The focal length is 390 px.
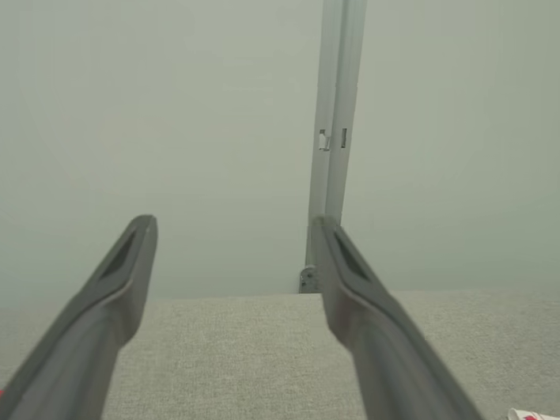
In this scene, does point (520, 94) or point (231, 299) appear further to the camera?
point (520, 94)

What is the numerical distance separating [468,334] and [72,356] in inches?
15.73

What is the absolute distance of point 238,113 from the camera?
0.637 m

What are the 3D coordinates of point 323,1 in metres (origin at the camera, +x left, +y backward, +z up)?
(-0.067, -0.606, 0.322)

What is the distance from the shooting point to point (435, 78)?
27.30 inches

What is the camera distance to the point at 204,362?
31.8 centimetres

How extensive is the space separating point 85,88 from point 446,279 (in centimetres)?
77.6

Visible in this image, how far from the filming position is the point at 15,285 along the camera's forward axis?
25.87 inches

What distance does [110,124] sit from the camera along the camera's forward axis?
599 millimetres

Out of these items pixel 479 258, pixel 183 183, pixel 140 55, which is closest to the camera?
pixel 140 55

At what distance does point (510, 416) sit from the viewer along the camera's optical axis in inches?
11.52

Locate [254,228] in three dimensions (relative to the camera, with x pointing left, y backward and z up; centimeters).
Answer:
(4.8, -71.4, -3.4)

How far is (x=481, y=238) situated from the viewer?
82.5cm

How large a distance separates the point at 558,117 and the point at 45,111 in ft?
2.944

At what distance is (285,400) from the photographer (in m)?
0.288

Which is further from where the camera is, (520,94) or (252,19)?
(520,94)

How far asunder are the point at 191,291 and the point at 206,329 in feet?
1.260
